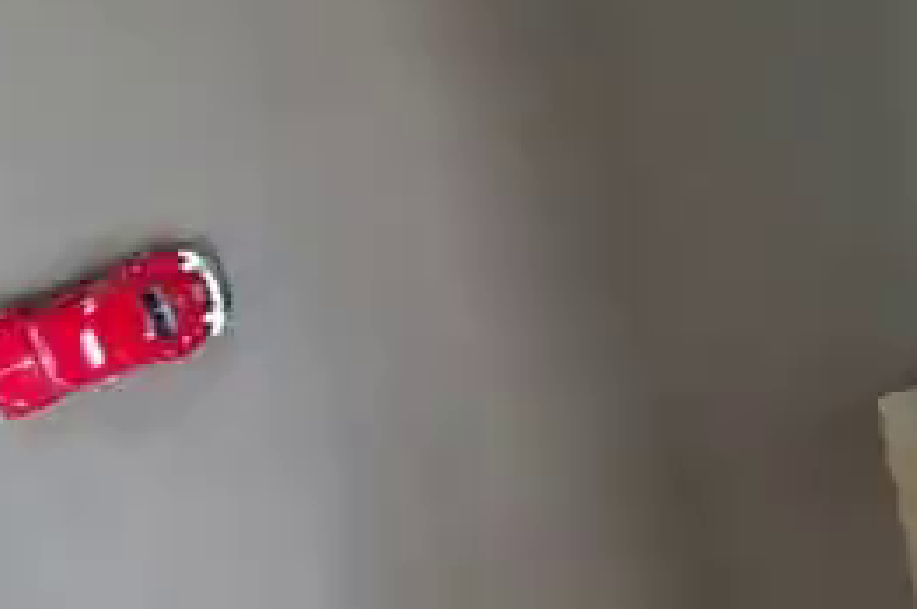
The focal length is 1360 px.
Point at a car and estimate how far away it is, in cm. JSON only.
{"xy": [152, 309], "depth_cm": 57.9}
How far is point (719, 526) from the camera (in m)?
0.633
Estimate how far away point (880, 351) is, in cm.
62.2
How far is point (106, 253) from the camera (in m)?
0.597
